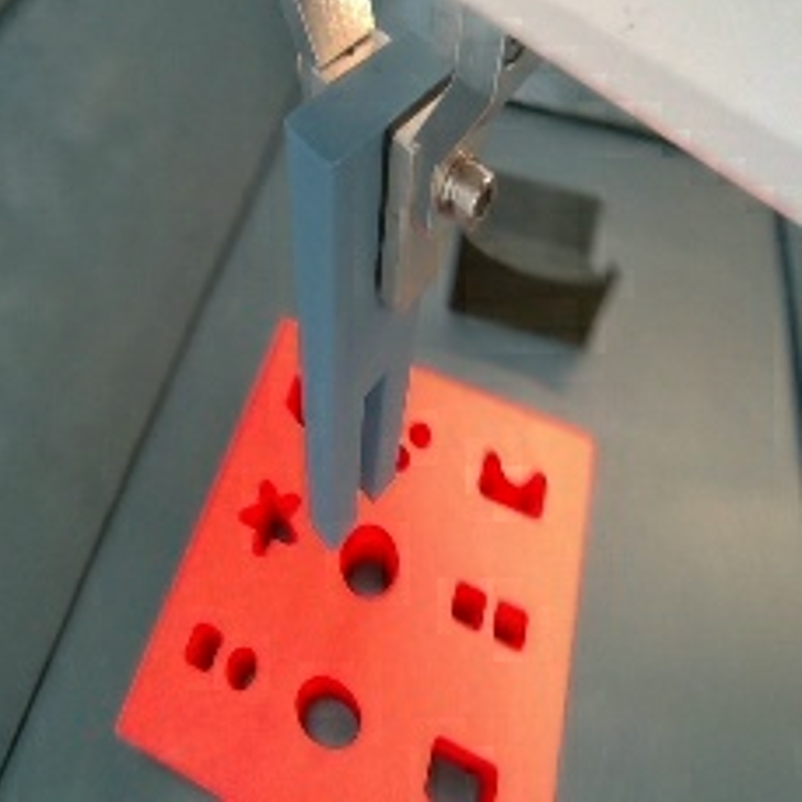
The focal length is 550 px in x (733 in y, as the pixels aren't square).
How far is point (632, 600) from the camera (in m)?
0.372
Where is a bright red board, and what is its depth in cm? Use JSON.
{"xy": [478, 537], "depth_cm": 34.2}
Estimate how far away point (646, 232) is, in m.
0.516
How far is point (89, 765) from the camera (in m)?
0.337
